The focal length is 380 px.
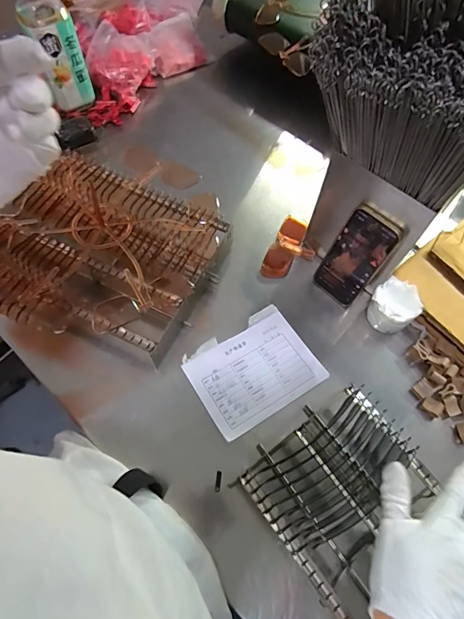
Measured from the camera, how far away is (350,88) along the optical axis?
39.7cm

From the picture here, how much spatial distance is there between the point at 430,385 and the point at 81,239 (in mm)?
542

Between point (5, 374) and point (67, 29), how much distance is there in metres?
0.94

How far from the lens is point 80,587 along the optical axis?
0.704 feet

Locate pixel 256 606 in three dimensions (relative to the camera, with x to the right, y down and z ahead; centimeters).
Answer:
(3.0, 36.2, 46.5)

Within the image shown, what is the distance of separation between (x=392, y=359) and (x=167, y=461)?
389 mm

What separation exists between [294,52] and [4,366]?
3.637ft

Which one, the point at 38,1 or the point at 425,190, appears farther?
the point at 38,1

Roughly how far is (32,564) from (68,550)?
0.02 meters

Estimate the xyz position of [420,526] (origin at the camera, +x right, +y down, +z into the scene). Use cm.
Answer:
(15.8, 18.2, 32.0)

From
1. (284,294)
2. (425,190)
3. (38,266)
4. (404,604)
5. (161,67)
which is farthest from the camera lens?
(161,67)

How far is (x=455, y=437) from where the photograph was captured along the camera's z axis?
0.53 meters

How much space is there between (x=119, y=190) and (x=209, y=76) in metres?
0.58

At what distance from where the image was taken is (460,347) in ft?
1.85

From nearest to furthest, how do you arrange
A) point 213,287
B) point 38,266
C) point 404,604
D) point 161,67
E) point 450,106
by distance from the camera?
point 404,604 → point 450,106 → point 38,266 → point 213,287 → point 161,67

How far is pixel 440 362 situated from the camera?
562 millimetres

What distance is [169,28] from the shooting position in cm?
89.8

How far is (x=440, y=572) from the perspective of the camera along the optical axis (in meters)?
0.30

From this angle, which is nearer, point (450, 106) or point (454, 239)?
point (450, 106)

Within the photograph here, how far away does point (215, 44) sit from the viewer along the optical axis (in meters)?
0.94

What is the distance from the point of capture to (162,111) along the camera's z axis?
893 mm

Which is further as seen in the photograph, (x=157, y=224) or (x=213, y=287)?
(x=213, y=287)

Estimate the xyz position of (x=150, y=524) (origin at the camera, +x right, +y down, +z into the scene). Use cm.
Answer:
(-7.5, 19.8, 35.1)
